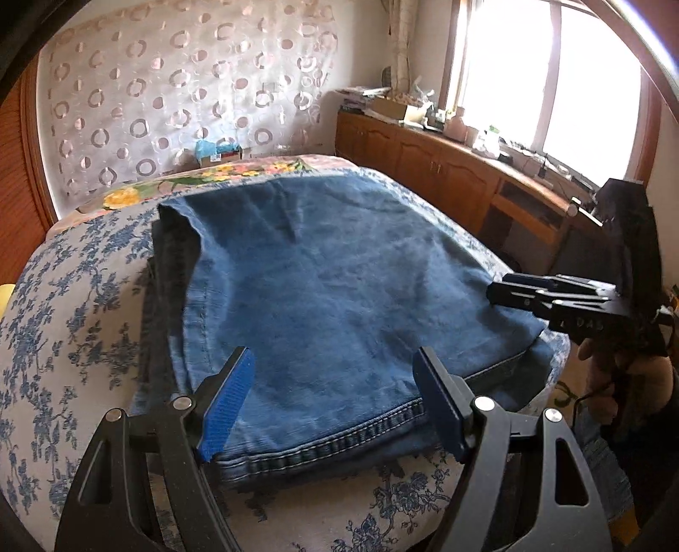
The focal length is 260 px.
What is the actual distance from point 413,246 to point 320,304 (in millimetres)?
115

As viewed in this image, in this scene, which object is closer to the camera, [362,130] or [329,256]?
[329,256]

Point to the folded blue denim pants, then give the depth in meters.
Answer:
(322,289), 0.193 meters

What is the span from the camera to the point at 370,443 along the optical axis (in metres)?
0.11

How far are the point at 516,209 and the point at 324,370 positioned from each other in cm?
130.1

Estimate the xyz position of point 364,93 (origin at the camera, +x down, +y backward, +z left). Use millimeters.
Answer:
(-1414, -1545, -234)

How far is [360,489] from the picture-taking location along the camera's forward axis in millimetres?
114

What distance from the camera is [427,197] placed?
56.94 inches

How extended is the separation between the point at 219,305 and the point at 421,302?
0.480 ft

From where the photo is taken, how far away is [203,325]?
0.15 metres

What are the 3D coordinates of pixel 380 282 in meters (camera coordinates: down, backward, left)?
(-0.003, -0.206, -0.037)

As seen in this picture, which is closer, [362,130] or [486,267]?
[486,267]

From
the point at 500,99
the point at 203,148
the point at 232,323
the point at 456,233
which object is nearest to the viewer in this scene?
the point at 232,323

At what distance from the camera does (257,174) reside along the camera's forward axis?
109.1 cm

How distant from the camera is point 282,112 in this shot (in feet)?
5.37

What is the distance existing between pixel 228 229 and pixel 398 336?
0.529 ft

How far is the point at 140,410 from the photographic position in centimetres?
12.1

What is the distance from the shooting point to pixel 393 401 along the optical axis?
0.422ft
